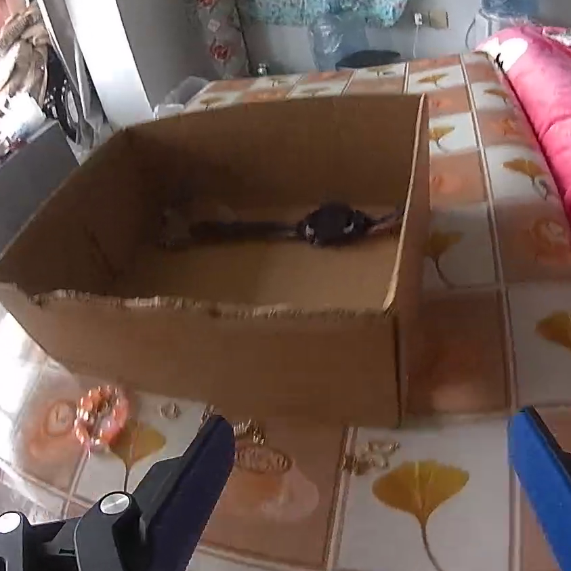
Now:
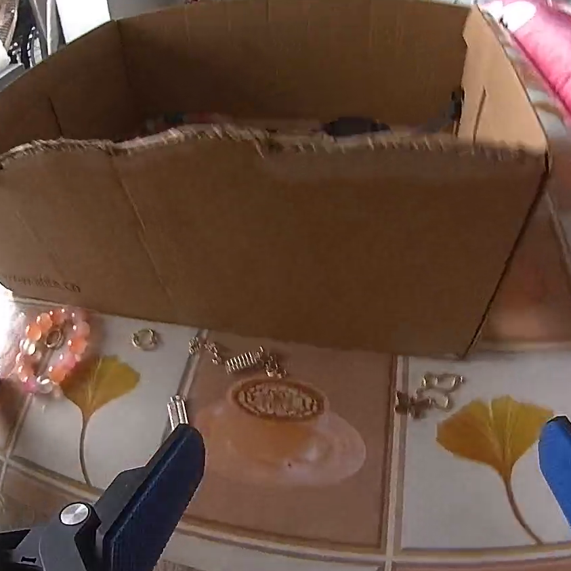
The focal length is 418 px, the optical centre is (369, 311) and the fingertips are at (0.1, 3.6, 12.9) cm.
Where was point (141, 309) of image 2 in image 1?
[162, 389]
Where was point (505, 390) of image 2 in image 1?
[431, 454]
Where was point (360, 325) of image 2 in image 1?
[313, 407]
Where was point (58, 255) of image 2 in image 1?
[96, 353]
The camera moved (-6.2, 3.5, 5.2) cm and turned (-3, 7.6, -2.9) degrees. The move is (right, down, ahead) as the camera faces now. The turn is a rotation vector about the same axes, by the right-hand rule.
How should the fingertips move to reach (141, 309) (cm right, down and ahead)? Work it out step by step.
In image 1: (162, 389)
Lens distortion: too large to triangulate
Estimated depth ~ 19.4 cm
Right of the camera ~ -11.9 cm
Down from the camera ~ -0.1 cm
Offset = (right, down, depth) - fingertips = (-11.9, -0.1, 19.4) - (0.1, 3.6, 12.9) = (-12.0, -3.7, 6.5) cm
Would closing now pinch that exact spot? no
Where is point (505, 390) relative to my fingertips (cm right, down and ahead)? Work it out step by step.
In image 1: (431, 454)
Lens distortion: small
Corrected for the turn = (431, 454) rotated by (3, -7.6, 2.9) degrees = (368, 430)
Shift in x = 368 - 505 = -137 px
Pixels from centre = 368 - 369 = -1 px
Depth = (focal length * move right - pixels from centre * move ahead) / shift = (418 * (-6.2) - (-1) * 5.2) / (-137) = (-2591.6 - (-5.2)) / (-137) = -2586.4 / (-137) = 18.9 cm
Right of the camera ~ 6.4 cm
Down from the camera ~ 3.7 cm
Offset = (right, down, depth) - fingertips = (6.4, 3.7, 18.9) - (0.1, 3.6, 12.9) = (6.3, 0.1, 6.0) cm
Would closing now pinch that exact spot? no
